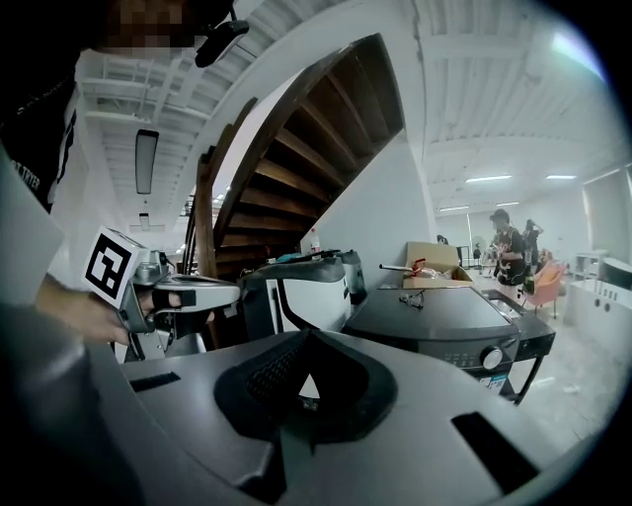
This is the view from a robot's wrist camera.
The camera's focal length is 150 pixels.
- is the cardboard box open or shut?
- open
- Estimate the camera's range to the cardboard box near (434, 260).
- Approximately 1346 millimetres.
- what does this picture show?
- a fisheye view from a gripper in a bright white room, with a wooden staircase, a dark appliance with a round knob and a hand holding a device with a black and white marker.
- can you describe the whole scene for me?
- it's a bright white room seen through a wide fisheye lens, with a dark wooden staircase rising in the middle. a person on the left holds a device with a black and white marker cube, and a dark appliance with a knob sits near an open cardboard box. a few people and a pinkish chair are in the background on the right.
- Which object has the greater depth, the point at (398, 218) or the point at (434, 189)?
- My answer is the point at (434, 189).
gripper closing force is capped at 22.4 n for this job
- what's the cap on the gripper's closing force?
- the closing force is capped at 22.4 n.
